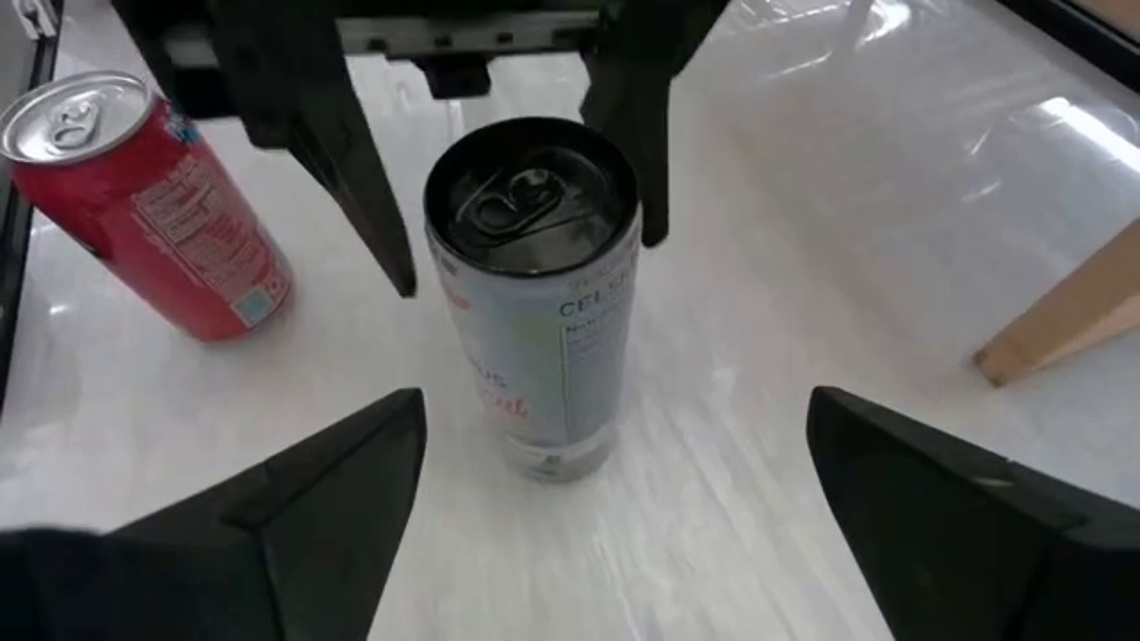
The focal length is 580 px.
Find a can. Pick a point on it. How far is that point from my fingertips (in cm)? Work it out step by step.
Where the fingertips would meet: at (624, 418), depth ≈ 10.9 cm
Can: at (116, 168), depth ≈ 21.5 cm
Ahead = object depth - fingertip depth = 21.5 - 10.9 = 10.6 cm
Right of the fingertips ≈ -17.9 cm
Down from the fingertips ≈ -7.5 cm
Distance = sqrt(ahead^2 + right^2 + down^2) = sqrt(10.6^2 + (-17.9)^2 + (-7.5)^2) = 22.1 cm
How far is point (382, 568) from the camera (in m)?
0.086
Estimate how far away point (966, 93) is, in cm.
40.6
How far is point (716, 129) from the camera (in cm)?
39.3
